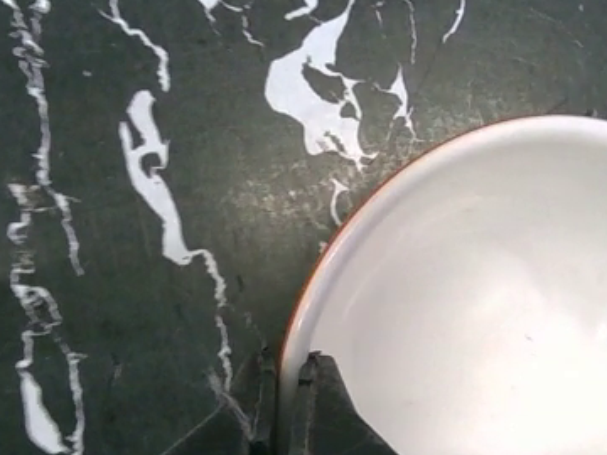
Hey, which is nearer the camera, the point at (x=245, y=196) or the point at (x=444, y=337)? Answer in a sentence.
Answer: In the comparison between the point at (x=245, y=196) and the point at (x=444, y=337), the closer to the camera is the point at (x=444, y=337).
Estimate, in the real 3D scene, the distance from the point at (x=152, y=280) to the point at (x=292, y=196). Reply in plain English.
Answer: Straight-line distance, the point at (x=152, y=280) to the point at (x=292, y=196): 4.9 cm.
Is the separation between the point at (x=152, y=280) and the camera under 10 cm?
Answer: No.
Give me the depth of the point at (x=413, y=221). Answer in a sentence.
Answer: By my estimate, the point at (x=413, y=221) is 15.7 cm from the camera.
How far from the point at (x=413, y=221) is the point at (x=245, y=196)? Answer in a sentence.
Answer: distance from the point at (x=245, y=196) to the point at (x=413, y=221) is roughly 7.4 cm
